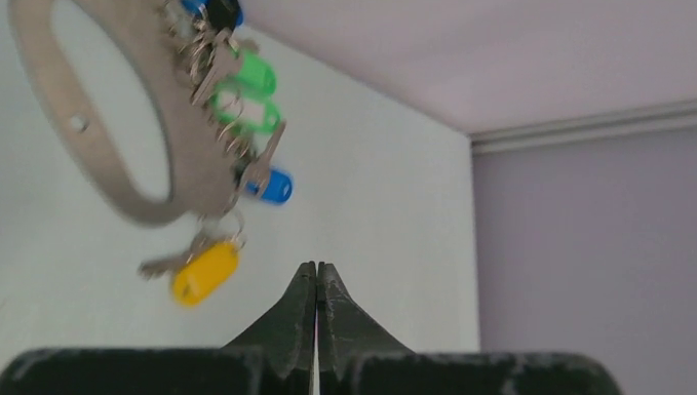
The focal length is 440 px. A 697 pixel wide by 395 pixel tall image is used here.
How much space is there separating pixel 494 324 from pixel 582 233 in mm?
188

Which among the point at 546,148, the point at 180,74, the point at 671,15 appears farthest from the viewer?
the point at 546,148

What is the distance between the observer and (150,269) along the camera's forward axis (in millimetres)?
208

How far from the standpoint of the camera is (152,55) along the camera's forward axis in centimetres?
21.5

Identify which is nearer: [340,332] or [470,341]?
[340,332]

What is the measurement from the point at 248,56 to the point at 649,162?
1.871 feet

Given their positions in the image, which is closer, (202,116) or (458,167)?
(202,116)

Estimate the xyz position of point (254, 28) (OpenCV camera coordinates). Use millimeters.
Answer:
(-63, -112, 293)

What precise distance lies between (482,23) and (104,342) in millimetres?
309

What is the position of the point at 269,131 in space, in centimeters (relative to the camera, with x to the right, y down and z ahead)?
(-5.1, -4.2, 28.0)

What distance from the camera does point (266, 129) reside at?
27.6cm

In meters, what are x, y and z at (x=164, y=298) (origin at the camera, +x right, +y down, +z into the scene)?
(-0.093, 0.051, 0.214)

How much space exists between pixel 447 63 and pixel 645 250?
0.415 m

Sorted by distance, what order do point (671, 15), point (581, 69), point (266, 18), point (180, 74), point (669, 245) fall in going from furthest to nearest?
point (669, 245) > point (581, 69) > point (671, 15) > point (266, 18) > point (180, 74)

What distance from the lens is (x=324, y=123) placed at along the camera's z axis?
1.140 feet

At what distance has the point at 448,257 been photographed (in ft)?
1.864

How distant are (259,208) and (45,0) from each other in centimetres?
15.1

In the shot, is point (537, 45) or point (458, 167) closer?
point (537, 45)

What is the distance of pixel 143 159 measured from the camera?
210 millimetres

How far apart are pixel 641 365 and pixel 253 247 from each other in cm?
58.6

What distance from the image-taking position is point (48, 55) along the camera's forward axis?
0.576ft

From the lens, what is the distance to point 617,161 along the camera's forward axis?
62.7 centimetres

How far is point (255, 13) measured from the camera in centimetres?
28.5
